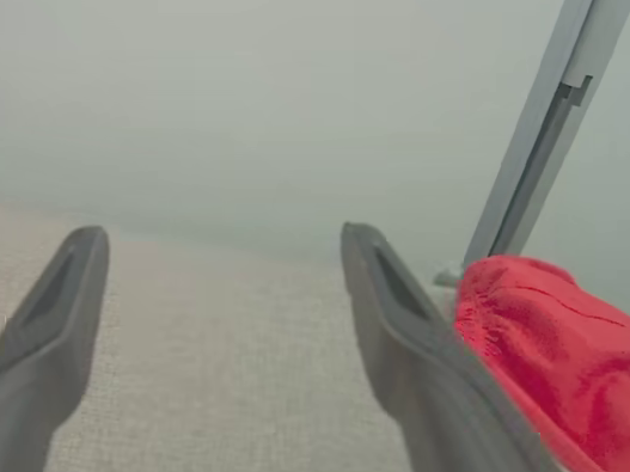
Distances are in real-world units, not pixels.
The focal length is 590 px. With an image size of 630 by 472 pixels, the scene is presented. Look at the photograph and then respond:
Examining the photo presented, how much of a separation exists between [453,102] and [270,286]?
0.37 metres

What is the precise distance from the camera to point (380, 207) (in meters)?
0.73

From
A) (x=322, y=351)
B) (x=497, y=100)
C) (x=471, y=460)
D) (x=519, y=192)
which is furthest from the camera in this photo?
(x=519, y=192)

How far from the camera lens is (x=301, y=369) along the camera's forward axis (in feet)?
1.07

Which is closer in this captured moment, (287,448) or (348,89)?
(287,448)

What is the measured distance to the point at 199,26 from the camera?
1.991 feet

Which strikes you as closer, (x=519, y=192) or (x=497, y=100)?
(x=497, y=100)

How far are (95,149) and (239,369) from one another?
0.45 m

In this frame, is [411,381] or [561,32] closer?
[411,381]

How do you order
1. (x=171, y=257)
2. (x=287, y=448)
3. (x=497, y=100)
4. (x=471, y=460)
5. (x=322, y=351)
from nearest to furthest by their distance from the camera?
(x=471, y=460), (x=287, y=448), (x=322, y=351), (x=171, y=257), (x=497, y=100)

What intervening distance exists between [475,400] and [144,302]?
0.30 meters

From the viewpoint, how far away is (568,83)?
0.69 meters

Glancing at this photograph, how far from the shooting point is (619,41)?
26.06 inches

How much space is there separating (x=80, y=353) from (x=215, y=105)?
0.60m

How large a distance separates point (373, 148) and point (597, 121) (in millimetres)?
255

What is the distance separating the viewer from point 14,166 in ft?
2.17

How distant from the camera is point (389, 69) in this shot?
64.9 cm

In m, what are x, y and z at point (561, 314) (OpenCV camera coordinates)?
(0.138, 0.044, 0.355)

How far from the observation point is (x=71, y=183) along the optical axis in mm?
679

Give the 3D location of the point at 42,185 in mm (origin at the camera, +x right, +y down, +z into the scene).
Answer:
(-330, -60, 677)

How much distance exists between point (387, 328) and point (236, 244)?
661mm

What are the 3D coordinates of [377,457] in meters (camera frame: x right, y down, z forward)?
(0.028, 0.102, 0.284)

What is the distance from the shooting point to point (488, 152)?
70.5 centimetres
